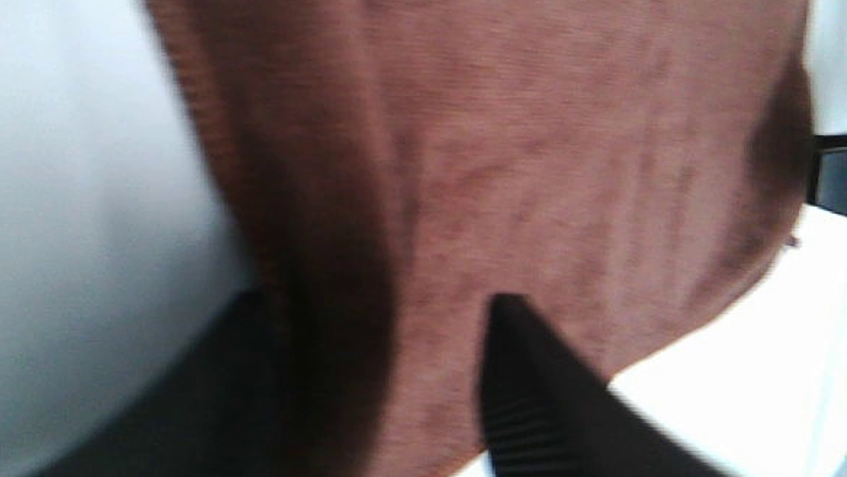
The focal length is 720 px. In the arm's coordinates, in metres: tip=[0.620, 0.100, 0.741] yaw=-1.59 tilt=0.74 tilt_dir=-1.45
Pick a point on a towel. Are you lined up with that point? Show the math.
Towel: pixel (499, 101)
Where the gripper would land, going straight down: (308, 304)
Error right in the picture: about 0.059 m
Error up in the picture: about 0.031 m
Picture right, in the arm's axes = (cos(yaw), sin(yaw)) = (cos(-1.59), sin(-1.59)) = (-0.019, -1.000)
Picture up, in the arm's axes = (-sin(yaw), cos(yaw)) = (1.000, -0.019)
Move = error right * picture right + error up * picture up = 0.059 * (-0.019, -1.000) + 0.031 * (1.000, -0.019) = (0.030, -0.060) m
New position = tip + move = (0.620, 0.100) + (0.030, -0.060) = (0.650, 0.040) m
Distance to move = sqrt(0.030^2 + (-0.060)^2) = 0.067 m
Lined up (within 0.02 m)? 0.067 >= 0.02, so no
